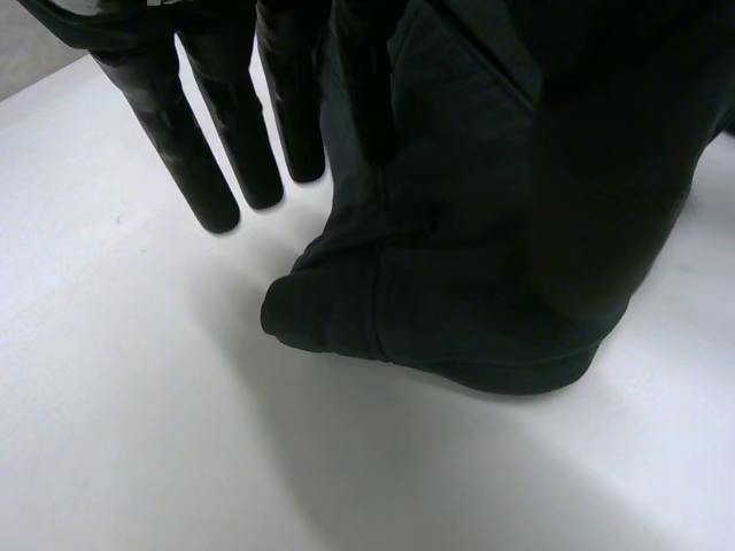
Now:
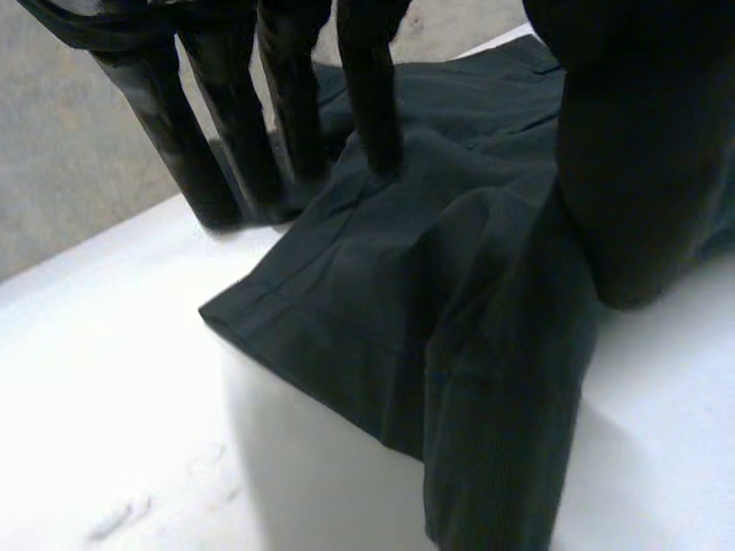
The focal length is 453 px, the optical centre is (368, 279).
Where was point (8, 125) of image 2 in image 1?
out of view
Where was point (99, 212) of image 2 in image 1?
out of view
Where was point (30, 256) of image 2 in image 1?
out of view
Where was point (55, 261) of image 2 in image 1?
out of view
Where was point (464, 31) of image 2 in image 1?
out of view
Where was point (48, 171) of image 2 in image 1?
out of view
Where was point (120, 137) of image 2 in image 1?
out of view
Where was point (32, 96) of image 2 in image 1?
out of view
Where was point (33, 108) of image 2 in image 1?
out of view
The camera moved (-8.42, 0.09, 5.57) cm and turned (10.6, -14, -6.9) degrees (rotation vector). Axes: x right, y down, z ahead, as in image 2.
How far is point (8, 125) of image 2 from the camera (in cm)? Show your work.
Match in image 1: out of view, so can't triangulate
Depth by eye ≈ 56.8 cm
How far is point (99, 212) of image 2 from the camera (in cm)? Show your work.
Match in image 1: out of view, so can't triangulate
Depth by eye ≈ 64.3 cm
